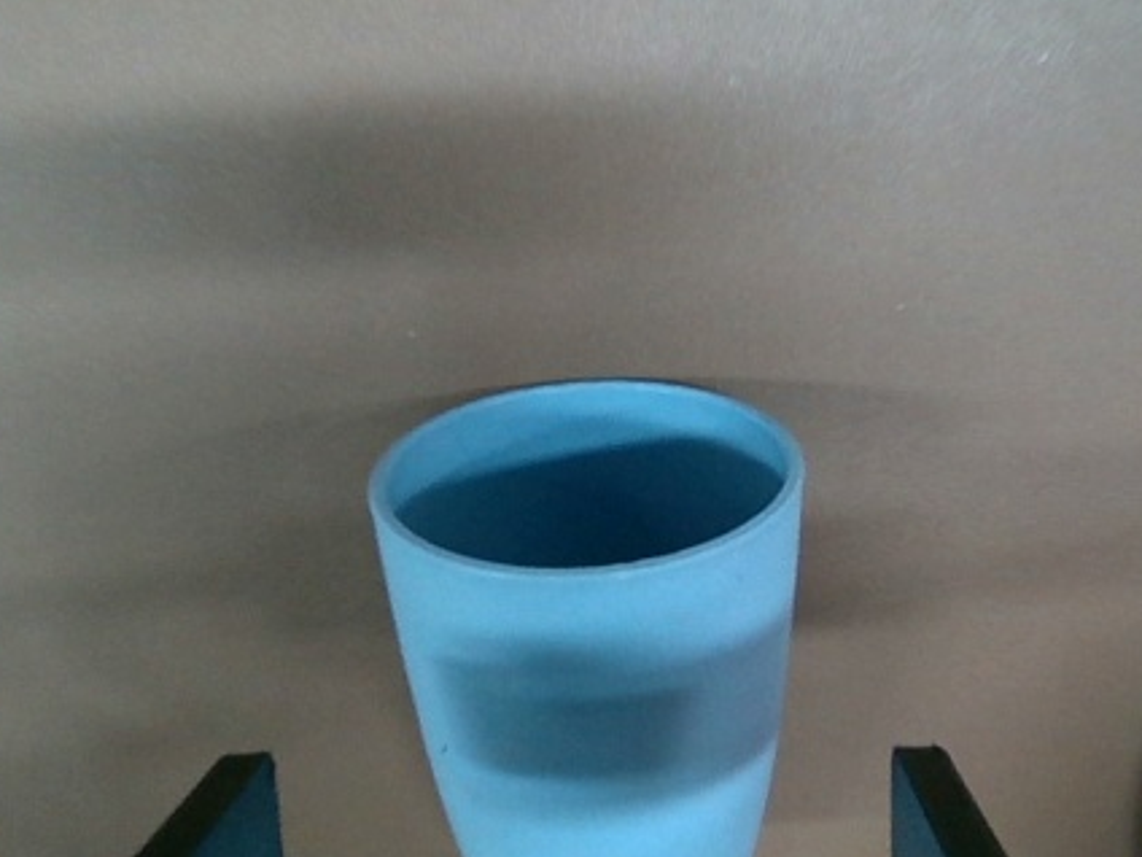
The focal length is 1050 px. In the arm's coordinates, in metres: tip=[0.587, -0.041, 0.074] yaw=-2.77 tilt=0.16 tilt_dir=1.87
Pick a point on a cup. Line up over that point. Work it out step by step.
Cup: pixel (585, 534)
Going straight down, the gripper lands at: (589, 744)
Gap right in the picture: about -0.004 m
Gap up in the picture: about 0.012 m
Picture right, in the arm's axes = (cos(yaw), sin(yaw)) = (cos(-2.77), sin(-2.77)) = (-0.932, -0.363)
Picture up, in the arm's axes = (-sin(yaw), cos(yaw)) = (0.363, -0.932)
Move = gap right * picture right + gap up * picture up = -0.004 * (-0.932, -0.363) + 0.012 * (0.363, -0.932) = (0.008, -0.010) m
New position = tip + move = (0.587, -0.041) + (0.008, -0.010) = (0.595, -0.051) m
Length of the move = sqrt(0.008^2 + (-0.010)^2) = 0.013 m
Lined up before moving (within 0.02 m)? 0.013 < 0.02, so yes
